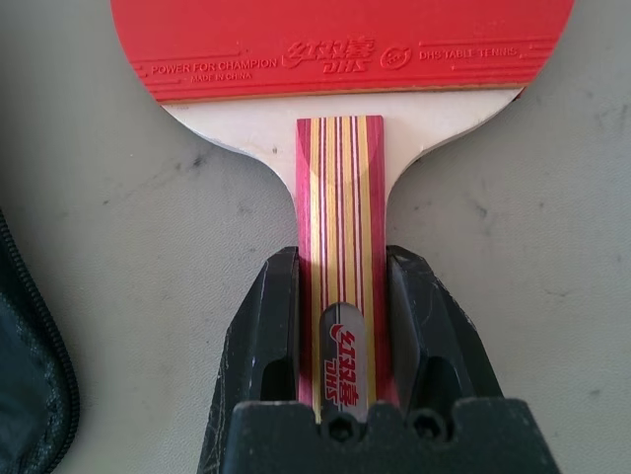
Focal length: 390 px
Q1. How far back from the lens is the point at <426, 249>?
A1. roughly 5.3 in

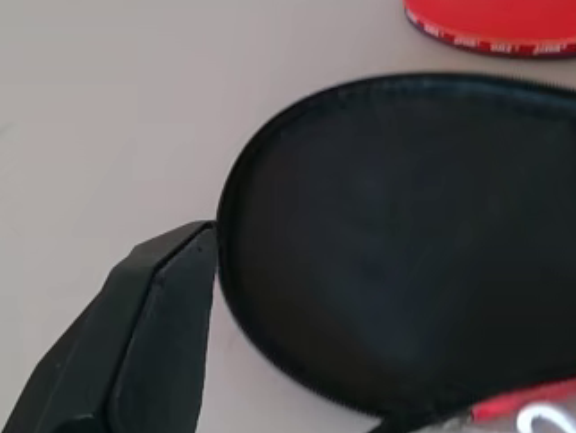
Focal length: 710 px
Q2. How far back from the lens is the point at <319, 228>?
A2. roughly 13.1 in

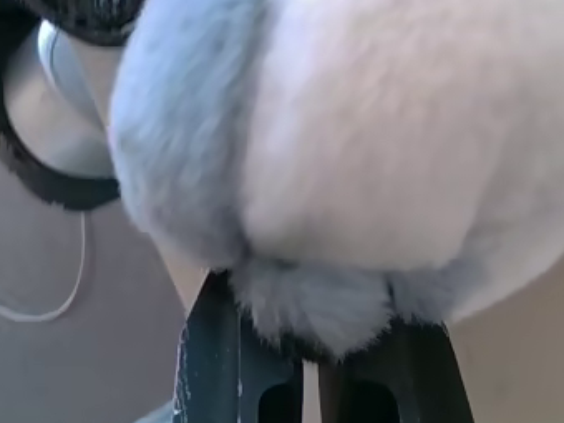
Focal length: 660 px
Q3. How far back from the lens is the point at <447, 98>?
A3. roughly 2.6 in

